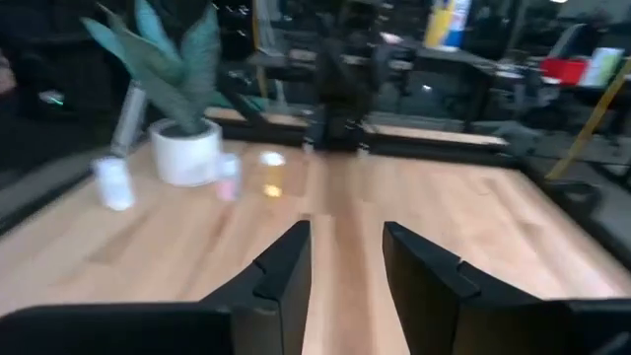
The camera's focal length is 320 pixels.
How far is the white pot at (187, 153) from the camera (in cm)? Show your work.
Actual span ≈ 9.6 cm
Edge pixels: (153, 152), (221, 152)
Apparent span = 221 − 153 = 68 px
Depth = focal length × actual span / apparent span = 320 × 9.6 / 68 = 45.2 cm
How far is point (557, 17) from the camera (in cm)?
289.8
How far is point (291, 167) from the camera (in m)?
0.562
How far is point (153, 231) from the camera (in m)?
0.382
